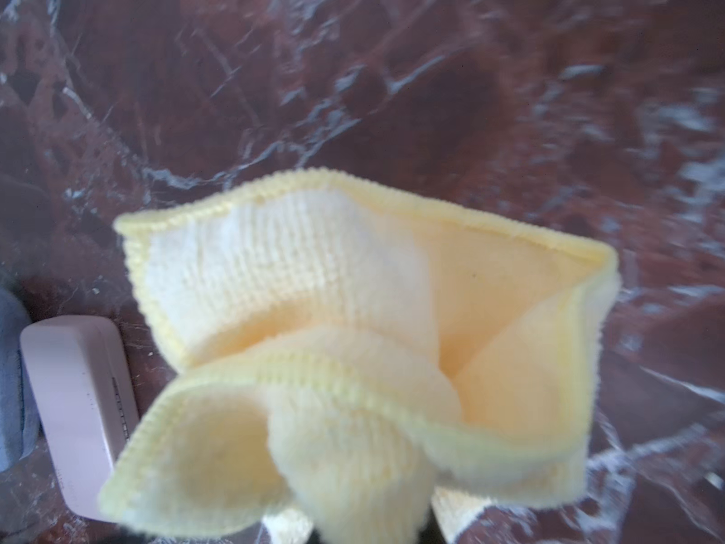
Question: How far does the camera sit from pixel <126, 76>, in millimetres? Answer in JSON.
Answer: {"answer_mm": 214}

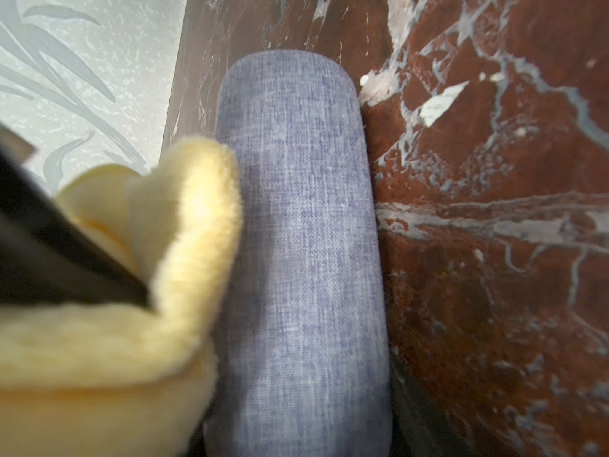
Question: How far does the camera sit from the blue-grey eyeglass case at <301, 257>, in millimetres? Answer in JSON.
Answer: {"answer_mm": 77}

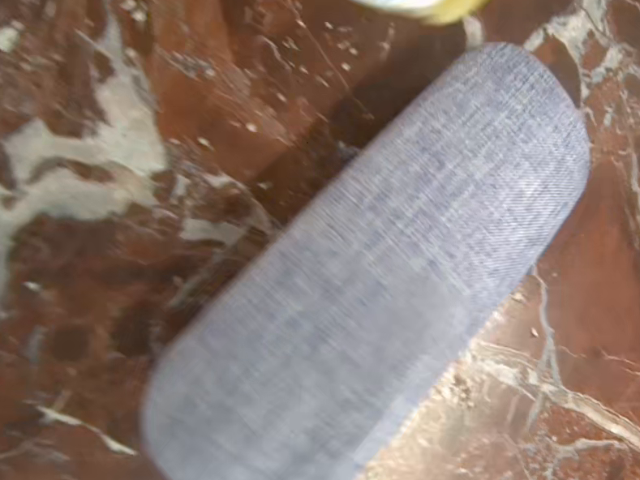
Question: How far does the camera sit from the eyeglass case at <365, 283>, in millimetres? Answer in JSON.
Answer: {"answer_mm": 154}

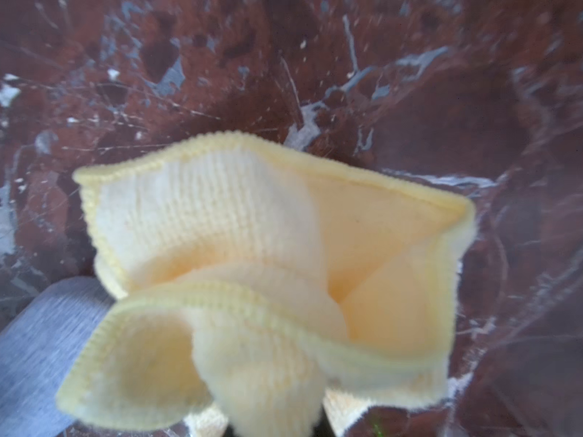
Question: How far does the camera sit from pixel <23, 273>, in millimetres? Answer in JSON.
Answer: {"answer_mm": 138}

